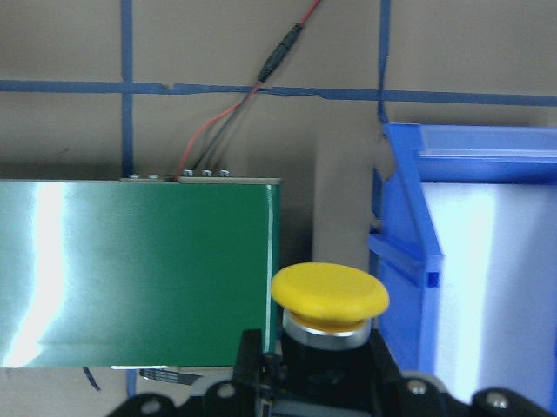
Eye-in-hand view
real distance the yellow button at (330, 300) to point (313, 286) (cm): 1.0
